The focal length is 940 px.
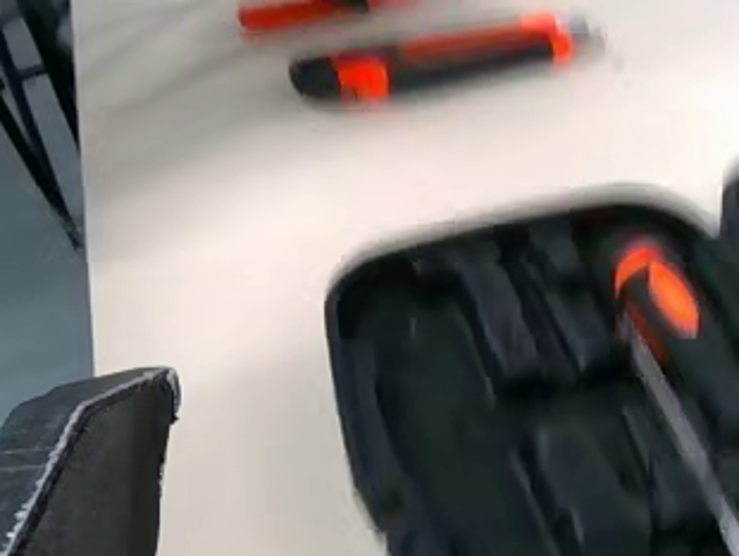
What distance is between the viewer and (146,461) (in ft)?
0.30

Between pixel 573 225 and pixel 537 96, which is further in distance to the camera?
pixel 537 96

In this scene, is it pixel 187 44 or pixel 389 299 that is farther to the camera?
pixel 187 44

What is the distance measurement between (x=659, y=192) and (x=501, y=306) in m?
0.11

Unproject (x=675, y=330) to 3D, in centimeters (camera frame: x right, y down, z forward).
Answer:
(9.9, 1.7, 30.3)

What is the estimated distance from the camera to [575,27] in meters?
0.49

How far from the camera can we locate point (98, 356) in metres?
0.35

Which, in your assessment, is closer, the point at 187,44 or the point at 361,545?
the point at 361,545

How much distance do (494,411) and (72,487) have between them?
24.7 cm

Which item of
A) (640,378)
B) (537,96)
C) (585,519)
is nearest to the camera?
(585,519)

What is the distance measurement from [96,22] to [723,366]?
0.40 meters

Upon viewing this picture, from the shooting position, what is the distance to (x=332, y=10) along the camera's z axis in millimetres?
519

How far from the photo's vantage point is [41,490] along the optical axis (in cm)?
6.6

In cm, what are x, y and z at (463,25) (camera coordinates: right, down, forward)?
(5.0, -13.1, 50.7)

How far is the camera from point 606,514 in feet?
0.84

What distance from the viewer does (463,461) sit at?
11.49 inches

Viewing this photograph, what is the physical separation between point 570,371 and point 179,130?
9.39 inches

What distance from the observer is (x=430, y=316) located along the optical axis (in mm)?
339

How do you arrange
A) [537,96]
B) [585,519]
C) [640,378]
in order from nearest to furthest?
[585,519] < [640,378] < [537,96]

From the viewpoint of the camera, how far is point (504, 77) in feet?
1.53

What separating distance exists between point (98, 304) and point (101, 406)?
30.6cm

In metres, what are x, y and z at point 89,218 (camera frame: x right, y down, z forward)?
(-0.121, -0.025, 0.418)

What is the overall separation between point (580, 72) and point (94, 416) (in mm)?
420
